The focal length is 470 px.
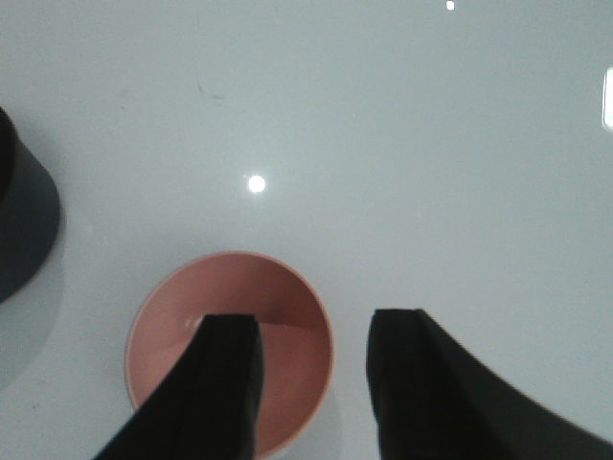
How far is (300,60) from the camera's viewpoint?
49.7cm

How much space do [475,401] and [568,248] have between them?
38.9 cm

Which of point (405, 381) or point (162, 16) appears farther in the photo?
point (162, 16)

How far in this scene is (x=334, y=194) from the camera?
0.425 m

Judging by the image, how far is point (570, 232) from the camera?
0.417 meters

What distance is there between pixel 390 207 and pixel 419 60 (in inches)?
7.17

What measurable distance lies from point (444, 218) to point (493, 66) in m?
0.196

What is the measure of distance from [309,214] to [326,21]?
9.49 inches

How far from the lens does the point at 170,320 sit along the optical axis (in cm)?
32.7

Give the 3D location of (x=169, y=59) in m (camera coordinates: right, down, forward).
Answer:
(-0.140, -0.165, 0.493)

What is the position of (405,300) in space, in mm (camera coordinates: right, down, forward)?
(83, 66, 383)

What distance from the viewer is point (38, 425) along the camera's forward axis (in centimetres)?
33.5

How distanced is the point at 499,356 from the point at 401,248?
0.365 feet

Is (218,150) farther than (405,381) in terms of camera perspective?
Yes

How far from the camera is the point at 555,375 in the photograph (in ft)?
1.188

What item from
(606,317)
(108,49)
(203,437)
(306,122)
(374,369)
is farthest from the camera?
(108,49)

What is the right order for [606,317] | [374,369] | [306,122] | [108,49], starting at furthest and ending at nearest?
1. [108,49]
2. [306,122]
3. [606,317]
4. [374,369]

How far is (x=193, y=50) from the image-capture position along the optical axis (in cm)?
50.0

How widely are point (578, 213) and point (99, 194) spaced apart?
42.7 centimetres

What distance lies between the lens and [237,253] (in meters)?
0.334

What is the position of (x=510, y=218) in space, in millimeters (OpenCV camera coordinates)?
(184, 0, 421)

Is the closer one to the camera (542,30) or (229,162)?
(229,162)

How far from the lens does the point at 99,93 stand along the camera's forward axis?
1.542ft
